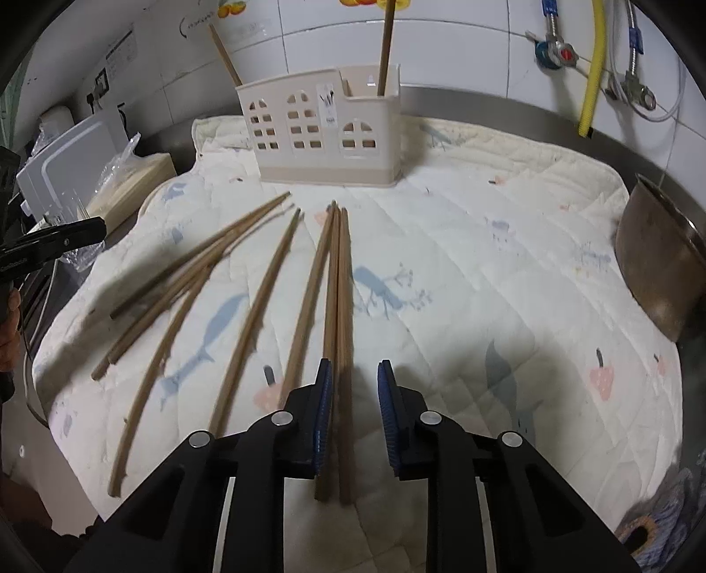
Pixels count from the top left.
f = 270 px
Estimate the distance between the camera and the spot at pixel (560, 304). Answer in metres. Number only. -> 0.161
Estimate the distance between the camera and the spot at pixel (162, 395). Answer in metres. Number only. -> 0.141
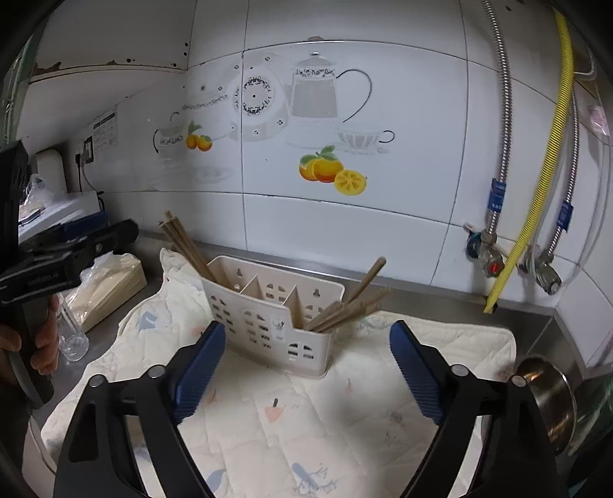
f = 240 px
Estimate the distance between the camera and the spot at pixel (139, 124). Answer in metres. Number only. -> 0.361
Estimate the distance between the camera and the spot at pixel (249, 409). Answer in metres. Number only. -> 0.272
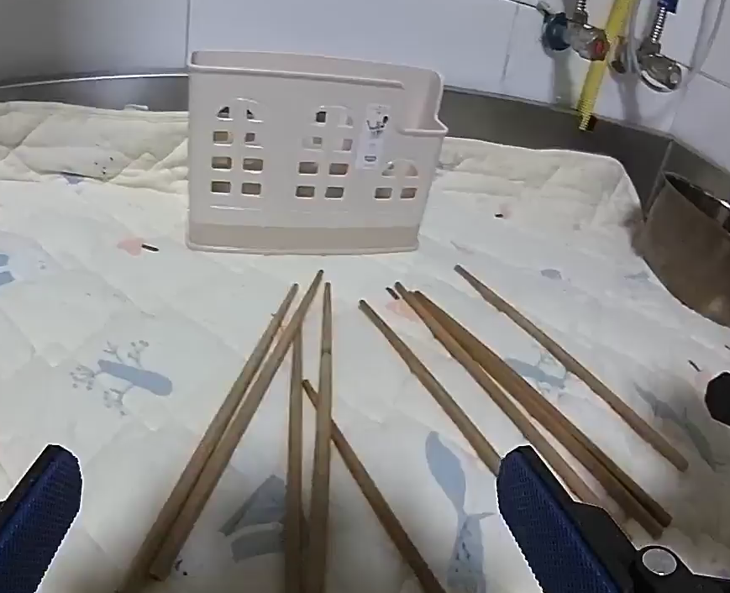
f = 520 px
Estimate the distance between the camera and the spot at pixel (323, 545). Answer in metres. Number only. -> 0.211
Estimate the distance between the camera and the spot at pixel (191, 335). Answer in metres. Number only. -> 0.303
